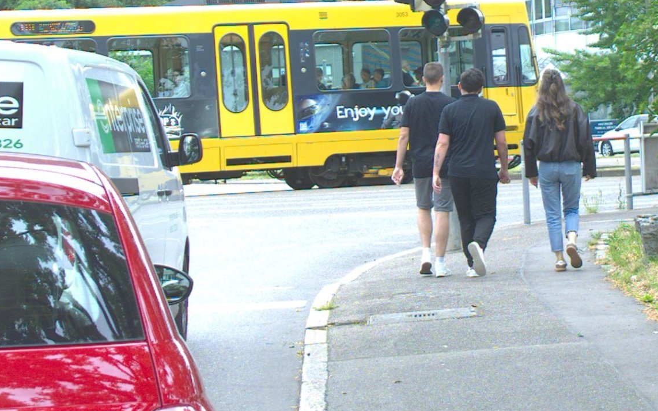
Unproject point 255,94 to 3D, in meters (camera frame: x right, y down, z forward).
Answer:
(-1.33, -1.99, 35.62)

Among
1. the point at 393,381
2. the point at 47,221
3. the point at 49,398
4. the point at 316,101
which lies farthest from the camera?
the point at 316,101

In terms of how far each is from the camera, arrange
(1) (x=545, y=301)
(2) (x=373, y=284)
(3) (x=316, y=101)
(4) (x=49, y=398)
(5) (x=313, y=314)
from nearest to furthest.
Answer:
(4) (x=49, y=398) < (1) (x=545, y=301) < (5) (x=313, y=314) < (2) (x=373, y=284) < (3) (x=316, y=101)

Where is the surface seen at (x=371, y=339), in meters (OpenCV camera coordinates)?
(0.28, 0.86, 12.83)

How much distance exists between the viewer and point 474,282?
1622 centimetres

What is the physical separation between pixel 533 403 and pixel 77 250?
226 inches

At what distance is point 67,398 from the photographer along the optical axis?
4.26 m

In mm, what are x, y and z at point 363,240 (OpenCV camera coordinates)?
(406, 412, 22965)

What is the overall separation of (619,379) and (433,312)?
12.1 ft

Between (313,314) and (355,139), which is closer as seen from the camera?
(313,314)

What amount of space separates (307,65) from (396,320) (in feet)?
74.0

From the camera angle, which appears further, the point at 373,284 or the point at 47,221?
the point at 373,284

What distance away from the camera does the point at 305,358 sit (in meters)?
12.9

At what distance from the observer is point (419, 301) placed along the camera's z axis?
48.1 ft

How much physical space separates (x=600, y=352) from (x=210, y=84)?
24.3 meters

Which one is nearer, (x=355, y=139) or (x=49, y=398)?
(x=49, y=398)

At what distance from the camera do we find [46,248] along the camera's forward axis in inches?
201

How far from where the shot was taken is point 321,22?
36.0m

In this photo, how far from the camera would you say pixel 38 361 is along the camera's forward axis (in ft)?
13.6

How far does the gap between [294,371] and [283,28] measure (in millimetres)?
23888

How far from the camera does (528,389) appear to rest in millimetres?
10313

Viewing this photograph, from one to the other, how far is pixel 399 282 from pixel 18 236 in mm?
12523

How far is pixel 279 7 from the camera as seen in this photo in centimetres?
3585
